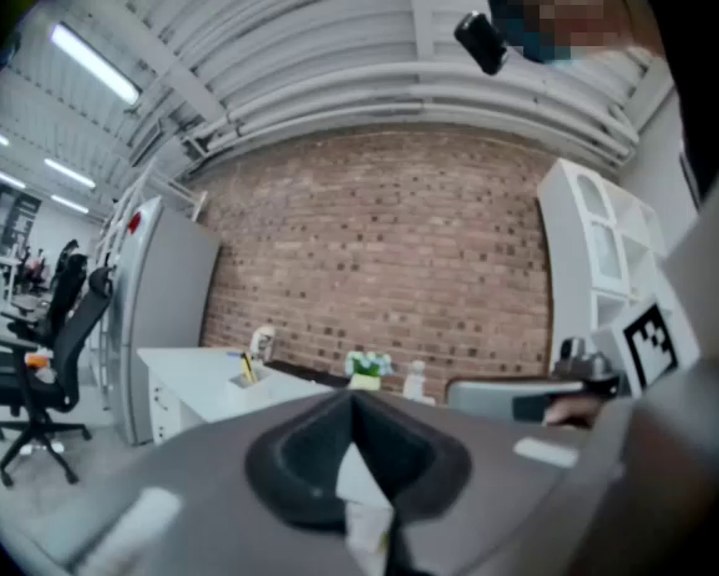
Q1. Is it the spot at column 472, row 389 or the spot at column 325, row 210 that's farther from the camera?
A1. The spot at column 325, row 210

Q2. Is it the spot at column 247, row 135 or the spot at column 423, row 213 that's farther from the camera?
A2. The spot at column 247, row 135

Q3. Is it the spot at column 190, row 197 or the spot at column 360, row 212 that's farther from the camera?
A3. The spot at column 190, row 197

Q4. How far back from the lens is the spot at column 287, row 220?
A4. 114 cm

